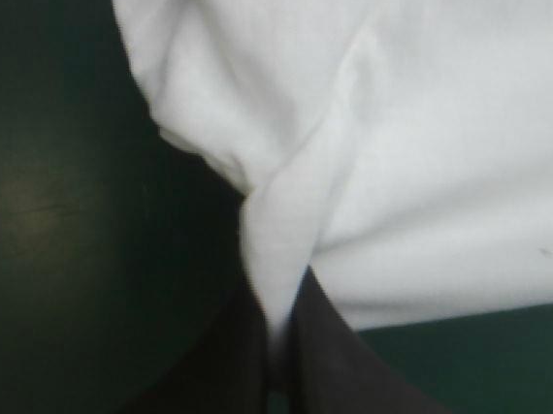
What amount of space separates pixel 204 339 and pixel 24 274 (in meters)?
0.081

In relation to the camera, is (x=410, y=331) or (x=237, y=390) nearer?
(x=237, y=390)

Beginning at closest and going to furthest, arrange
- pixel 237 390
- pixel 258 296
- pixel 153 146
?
pixel 237 390 < pixel 258 296 < pixel 153 146

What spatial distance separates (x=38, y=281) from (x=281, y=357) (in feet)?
0.268

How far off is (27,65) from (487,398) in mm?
170

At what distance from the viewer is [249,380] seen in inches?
2.84

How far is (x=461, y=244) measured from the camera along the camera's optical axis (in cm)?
12.9

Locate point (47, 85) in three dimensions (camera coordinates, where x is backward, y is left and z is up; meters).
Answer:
(-0.130, 0.062, 0.033)

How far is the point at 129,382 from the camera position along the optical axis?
0.488 ft

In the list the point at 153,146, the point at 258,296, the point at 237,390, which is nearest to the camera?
the point at 237,390

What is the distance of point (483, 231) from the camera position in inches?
5.14

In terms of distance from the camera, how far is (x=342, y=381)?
7.2 cm

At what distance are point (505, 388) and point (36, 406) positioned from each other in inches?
5.66

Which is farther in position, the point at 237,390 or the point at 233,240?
the point at 233,240

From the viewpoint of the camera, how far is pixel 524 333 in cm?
15.6

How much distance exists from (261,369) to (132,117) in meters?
0.084

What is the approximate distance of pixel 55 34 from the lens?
0.127 m

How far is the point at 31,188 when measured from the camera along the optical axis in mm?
136

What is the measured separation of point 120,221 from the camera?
0.139m

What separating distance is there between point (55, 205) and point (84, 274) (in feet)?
0.071

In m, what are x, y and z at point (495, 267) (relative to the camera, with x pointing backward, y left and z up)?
(-0.133, -0.059, -0.016)

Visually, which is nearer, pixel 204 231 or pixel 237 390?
pixel 237 390

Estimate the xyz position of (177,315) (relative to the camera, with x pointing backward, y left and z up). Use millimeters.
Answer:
(-147, 30, -32)
